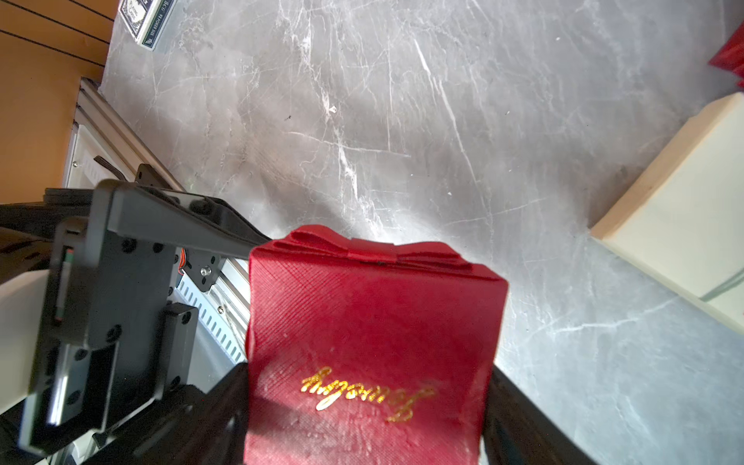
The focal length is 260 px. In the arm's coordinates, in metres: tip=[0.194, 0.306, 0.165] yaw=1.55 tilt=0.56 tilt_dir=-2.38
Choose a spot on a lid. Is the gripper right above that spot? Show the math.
Lid: at (374, 314)
Where the gripper would land: (365, 375)
Error right in the image ≈ 0.006 m
Error up in the image ≈ 0.025 m
Image right, in the arm's axes = (cos(yaw), sin(yaw)) = (cos(1.55), sin(1.55)) = (0.021, 1.000)
Image up, in the arm's axes = (-sin(yaw), cos(yaw)) = (-1.000, 0.021)
Move = error right × image right + error up × image up = 0.006 × (0.021, 1.000) + 0.025 × (-1.000, 0.021) = (-0.025, 0.007) m
Goal = tip + move = (0.194, 0.306) + (-0.025, 0.007) = (0.169, 0.313) m
Length of the move = √((-0.025)² + 0.007²) = 0.026 m
Lined up (within 0.02 m)? 0.026 ≥ 0.02, so no
